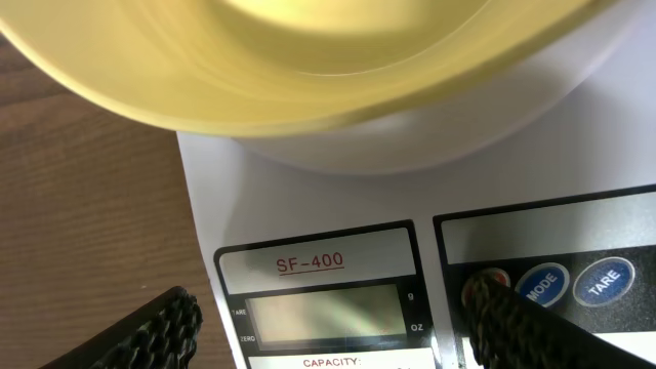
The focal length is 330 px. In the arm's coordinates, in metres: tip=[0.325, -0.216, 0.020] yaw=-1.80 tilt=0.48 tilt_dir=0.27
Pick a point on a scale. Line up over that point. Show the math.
Scale: at (344, 255)
Where the gripper would land: (336, 289)
Offset right in the picture ≈ 0.003 m
Offset up in the picture ≈ 0.012 m
Picture right, in the arm's axes = (cos(yaw), sin(yaw)) = (cos(-1.80), sin(-1.80)) = (-0.227, -0.974)
Picture up, in the arm's axes = (-sin(yaw), cos(yaw)) = (0.974, -0.227)
Move = offset right · picture right + offset up · picture up = 0.003 · (-0.227, -0.974) + 0.012 · (0.974, -0.227) = (0.011, -0.006) m
New position = tip + move = (0.325, -0.216) + (0.011, -0.006) = (0.336, -0.222) m
Length of the move = √(0.011² + (-0.006)²) = 0.013 m
Already lined up (within 0.02 m)? 0.013 < 0.02, so yes
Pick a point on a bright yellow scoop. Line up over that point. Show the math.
Bright yellow scoop: at (160, 65)
Where the gripper would land: (336, 289)
Offset right in the picture ≈ -0.023 m
Offset up in the picture ≈ 0.058 m
Picture right, in the arm's axes = (cos(yaw), sin(yaw)) = (cos(-1.80), sin(-1.80)) = (-0.227, -0.974)
Picture up, in the arm's axes = (-sin(yaw), cos(yaw)) = (0.974, -0.227)
Move = offset right · picture right + offset up · picture up = -0.023 · (-0.227, -0.974) + 0.058 · (0.974, -0.227) = (0.062, 0.009) m
New position = tip + move = (0.325, -0.216) + (0.062, 0.009) = (0.387, -0.207) m
Length of the move = √(0.062² + 0.009²) = 0.063 m
Already lined up (within 0.02 m)? 0.063 ≥ 0.02, so no
